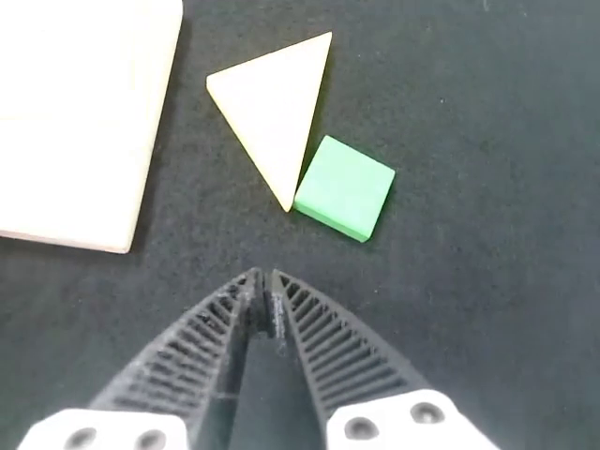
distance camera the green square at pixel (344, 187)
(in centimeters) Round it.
about 18 cm
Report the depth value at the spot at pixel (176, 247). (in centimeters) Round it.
about 16 cm
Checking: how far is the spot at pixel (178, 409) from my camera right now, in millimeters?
about 80 mm
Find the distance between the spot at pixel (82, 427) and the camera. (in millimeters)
about 72 mm
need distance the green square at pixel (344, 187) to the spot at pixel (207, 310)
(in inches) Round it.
about 4 in
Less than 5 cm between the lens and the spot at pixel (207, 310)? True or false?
false
